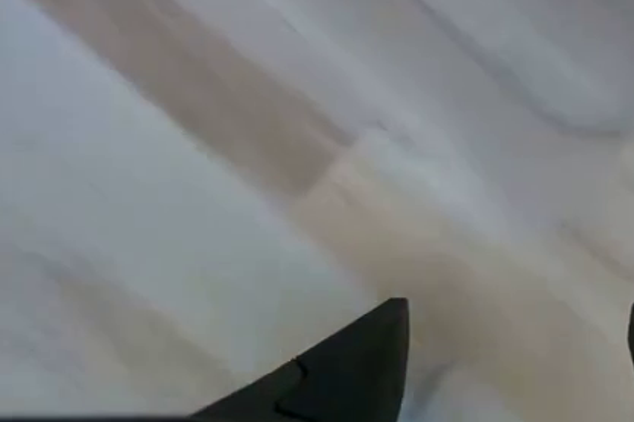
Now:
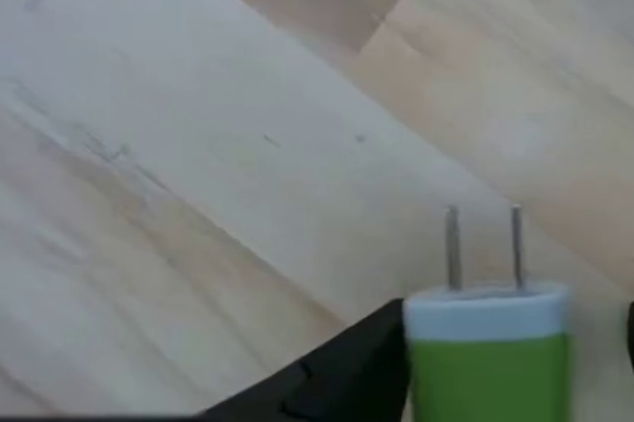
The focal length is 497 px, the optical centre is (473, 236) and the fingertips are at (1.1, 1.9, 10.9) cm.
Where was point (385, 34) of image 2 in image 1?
[323, 188]
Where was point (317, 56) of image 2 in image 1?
[268, 198]
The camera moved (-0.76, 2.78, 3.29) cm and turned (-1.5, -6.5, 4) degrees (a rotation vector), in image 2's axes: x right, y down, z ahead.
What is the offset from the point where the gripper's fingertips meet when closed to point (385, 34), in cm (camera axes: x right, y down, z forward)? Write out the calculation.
Same point in image 1: (323, 188)
Lens distortion: small
Without the rotation = (323, 188) rotated by (1.5, 6.5, -4) degrees = (379, 185)
Disparity in y = 185 − 34 = 151 px
Pixels from centre = 185 − 236 = -51 px
Depth = (focal length × move down − pixels from centre × move ahead) ÷ disparity = (497 × 2.78 − (-51) × 3.29) ÷ 151 = (1381.66 − (-167.79)) ÷ 151 = 1549.45 ÷ 151 = 10.3 cm
Right of the camera = (x − centre x) × depth ÷ focal length = (385 − 473) × 10.3 ÷ 497 = -1.8 cm
Down from the camera = (y − centre y) × depth ÷ focal length = (34 − 236) × 10.3 ÷ 497 = -4.2 cm
Offset = (right, down, depth) − fingertips = (-1.8, -4.2, 10.3) − (1.1, 1.9, 10.9) = (-2.9, -6.1, -0.6) cm
Between the fingers? no
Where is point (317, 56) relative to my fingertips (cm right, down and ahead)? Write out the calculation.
Same point in image 1: (268, 198)
Lens distortion: small
Without the rotation = (268, 198) rotated by (1.5, 6.5, -4) degrees = (328, 199)
Disparity in y = 199 − 56 = 143 px
Pixels from centre = 199 − 236 = -37 px
Depth = (focal length × move down − pixels from centre × move ahead) ÷ disparity = (497 × 2.78 − (-37) × 3.29) ÷ 143 = (1381.66 − (-121.73)) ÷ 143 = 1503.39 ÷ 143 = 10.5 cm
Right of the camera = (x − centre x) × depth ÷ focal length = (317 − 473) × 10.5 ÷ 497 = -3.3 cm
Down from the camera = (y − centre y) × depth ÷ focal length = (56 − 236) × 10.5 ÷ 497 = -3.8 cm
Offset = (right, down, depth) − fingertips = (-3.3, -3.8, 10.5) − (1.1, 1.9, 10.9) = (-4.4, -5.7, -0.4) cm
Between the fingers? no
